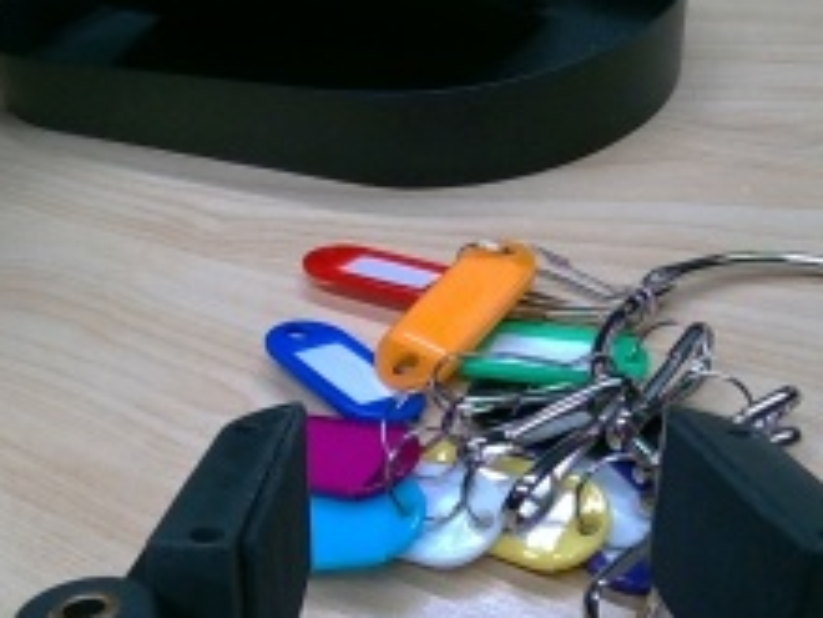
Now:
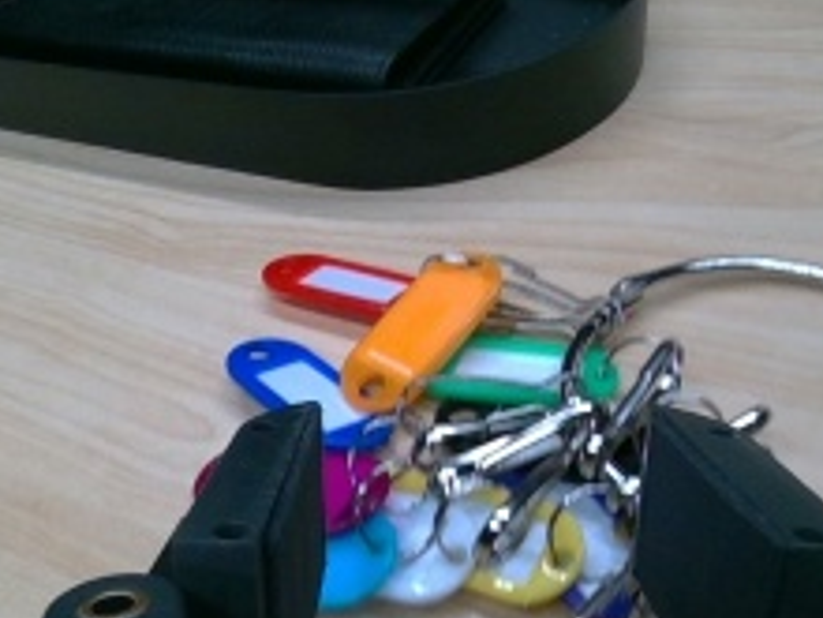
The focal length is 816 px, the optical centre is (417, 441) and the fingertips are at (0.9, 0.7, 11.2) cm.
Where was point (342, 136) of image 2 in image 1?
[384, 134]
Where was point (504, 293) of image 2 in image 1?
[537, 282]
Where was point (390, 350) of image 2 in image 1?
[424, 331]
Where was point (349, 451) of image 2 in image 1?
[381, 422]
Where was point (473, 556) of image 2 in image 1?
[499, 521]
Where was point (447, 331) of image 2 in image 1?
[479, 314]
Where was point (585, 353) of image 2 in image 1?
[615, 337]
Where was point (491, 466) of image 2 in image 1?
[520, 436]
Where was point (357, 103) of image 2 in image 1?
[398, 105]
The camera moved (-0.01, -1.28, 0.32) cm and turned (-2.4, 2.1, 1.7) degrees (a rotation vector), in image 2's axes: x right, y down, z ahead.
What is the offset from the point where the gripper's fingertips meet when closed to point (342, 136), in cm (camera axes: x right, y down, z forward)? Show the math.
In image 1: (384, 134)
Lens distortion: small
Without the rotation = (384, 134) rotated by (2.4, -2.1, -1.7) degrees = (343, 95)
Parallax in y = 95 - 136 = -41 px
Pixels from centre = 95 - 441 = -346 px
Depth = (focal length × move down - pixels from centre × move ahead) / parallax = (816 × (-1.28) - (-346) × 0.32) / (-41) = (-1044.48 - (-110.72)) / (-41) = -933.76 / (-41) = 22.8 cm
Right of the camera = (x - centre x) × depth / focal length = (342 - 417) × 22.8 / 816 = -2.1 cm
Down from the camera = (y - centre y) × depth / focal length = (136 - 441) × 22.8 / 816 = -8.5 cm
From the fingertips = (right, down, depth) - fingertips = (-2.1, -8.5, 22.8) - (0.9, 0.7, 11.2) = (-3.0, -9.2, 11.6) cm
Between the fingers? no
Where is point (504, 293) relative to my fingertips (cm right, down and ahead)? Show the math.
In image 1: (537, 282)
Lens distortion: small
Without the rotation = (537, 282) rotated by (2.4, -2.1, -1.7) degrees = (502, 244)
Parallax in y = 244 - 293 = -49 px
Pixels from centre = 244 - 441 = -197 px
Depth = (focal length × move down - pixels from centre × move ahead) / parallax = (816 × (-1.28) - (-197) × 0.32) / (-49) = (-1044.48 - (-63.04)) / (-49) = -981.44 / (-49) = 20.0 cm
Right of the camera = (x - centre x) × depth / focal length = (504 - 417) × 20.0 / 816 = 2.1 cm
Down from the camera = (y - centre y) × depth / focal length = (293 - 441) × 20.0 / 816 = -3.6 cm
From the fingertips = (right, down, depth) - fingertips = (2.1, -3.6, 20.0) - (0.9, 0.7, 11.2) = (1.2, -4.3, 8.8) cm
Between the fingers? no
